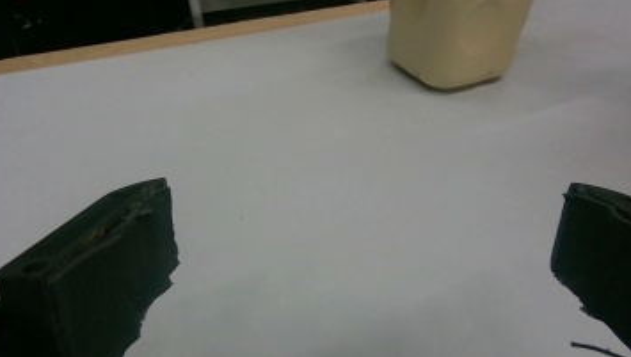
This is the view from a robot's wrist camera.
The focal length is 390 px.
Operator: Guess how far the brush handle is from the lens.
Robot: I can't see the brush handle here.
Operator: Quick one: depth of the spot at pixel (x=77, y=79)?
Robot: Somewhere near 32.6 centimeters.
